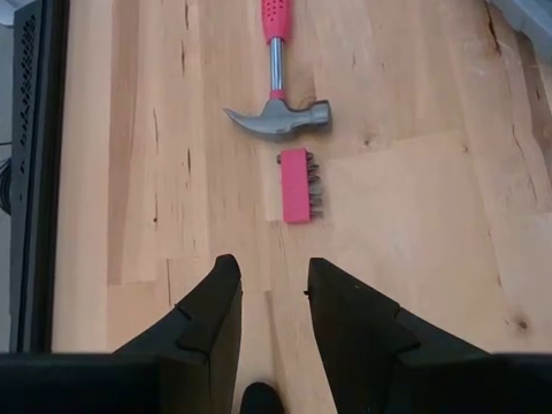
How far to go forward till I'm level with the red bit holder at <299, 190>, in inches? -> 5.5 in forward.
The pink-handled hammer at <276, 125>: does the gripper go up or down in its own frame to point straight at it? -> It's up in the gripper's frame.
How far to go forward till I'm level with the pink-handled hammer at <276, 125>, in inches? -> 6.3 in forward.
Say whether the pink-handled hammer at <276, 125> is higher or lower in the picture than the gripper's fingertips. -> In the picture, the pink-handled hammer at <276, 125> appears higher than the gripper's fingertips.
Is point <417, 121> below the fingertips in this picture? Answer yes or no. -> No.
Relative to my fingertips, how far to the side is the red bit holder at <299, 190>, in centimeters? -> I'd say 2.4 cm right.
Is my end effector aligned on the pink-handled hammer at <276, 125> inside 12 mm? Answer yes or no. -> No.
